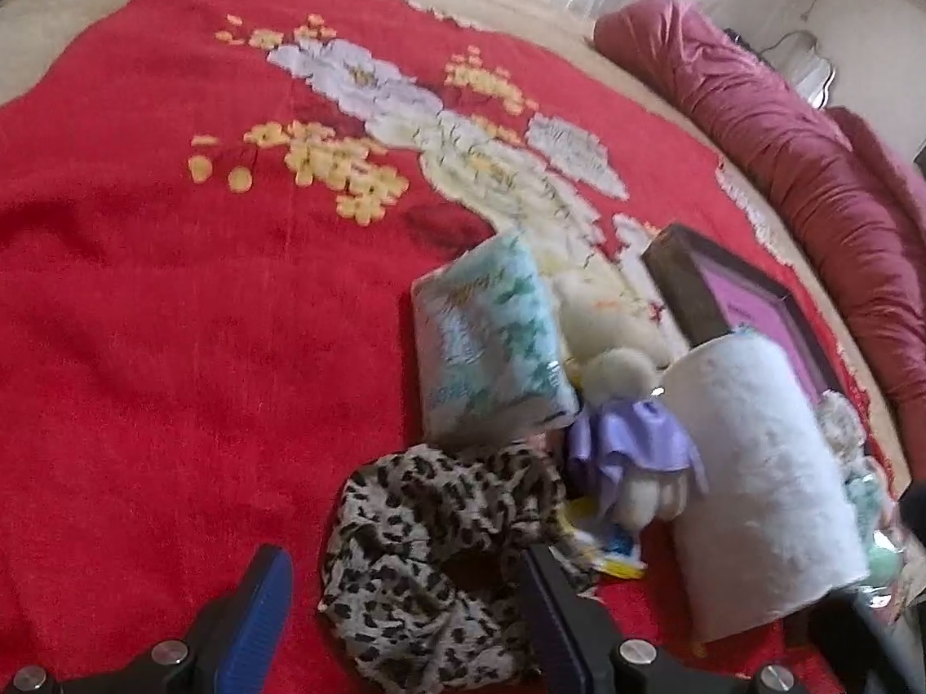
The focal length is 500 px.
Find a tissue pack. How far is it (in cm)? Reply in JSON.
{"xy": [489, 340], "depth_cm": 16.6}
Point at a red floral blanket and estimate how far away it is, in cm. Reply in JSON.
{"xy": [89, 340], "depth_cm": 14.7}
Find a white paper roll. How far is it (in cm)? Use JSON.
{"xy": [766, 479], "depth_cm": 16.0}
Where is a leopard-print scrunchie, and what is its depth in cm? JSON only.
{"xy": [440, 568], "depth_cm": 15.5}
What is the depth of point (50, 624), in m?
0.103
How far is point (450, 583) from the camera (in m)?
0.154
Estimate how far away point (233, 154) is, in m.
0.214
